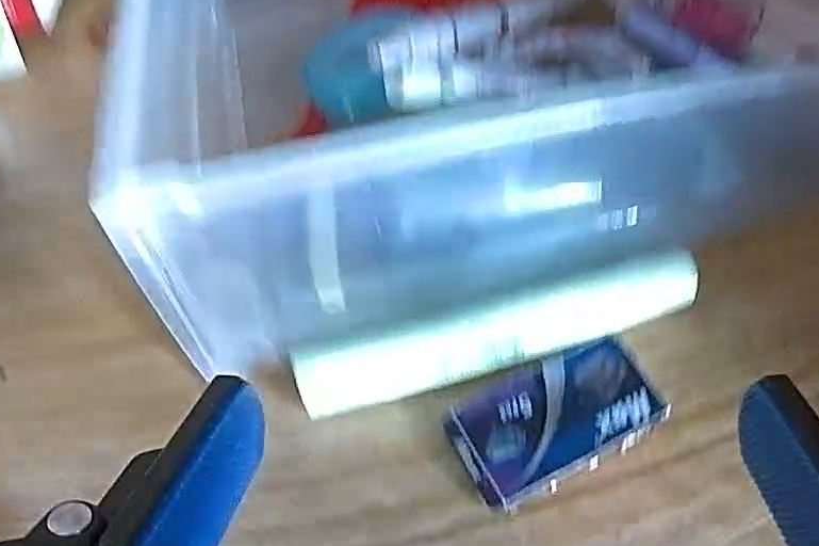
Operator: To get to the pale green cylindrical tube, does the small dark blue printed box located at (x=557, y=424) need to travel up or down in the frame?
Robot: up
Operator: State which way the small dark blue printed box located at (x=557, y=424) must move sideways for it to be horizontally centred in the photo.
Robot: left
Operator: Hey, quick question: would the pale green cylindrical tube be too wide for the gripper if the fingers open to 3 centimeters? (yes/no)
Robot: no
